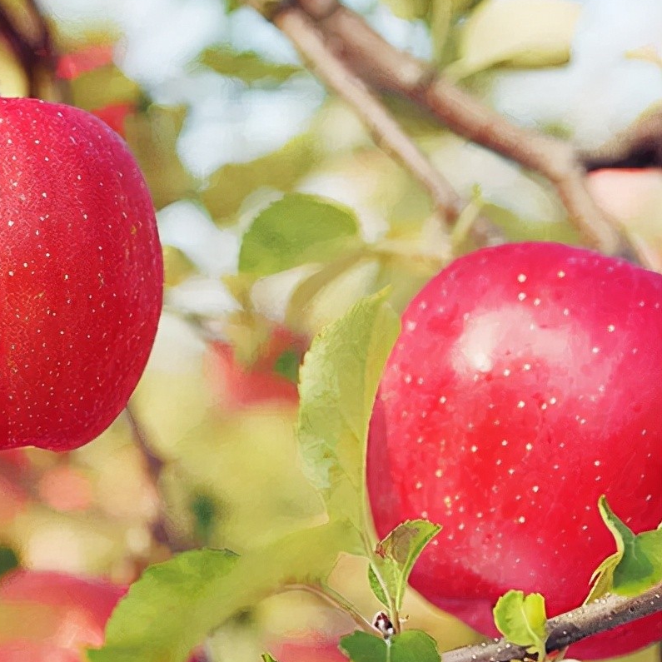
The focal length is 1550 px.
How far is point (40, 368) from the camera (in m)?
0.34
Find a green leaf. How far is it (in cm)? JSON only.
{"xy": [202, 606], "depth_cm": 33.0}
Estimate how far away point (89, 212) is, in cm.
33.8
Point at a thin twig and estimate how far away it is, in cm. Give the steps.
Position in the image: (379, 121)
Endpoints: (278, 11), (490, 245)
Apparent size = √((490 - 278)² + (245 - 11)²) = 316 px
True size ≈ 9.0 cm
Distance from the camera = focal length × true size / apparent size = 1550 × 9.0 / 316 = 44.1 cm
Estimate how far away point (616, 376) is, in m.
0.36
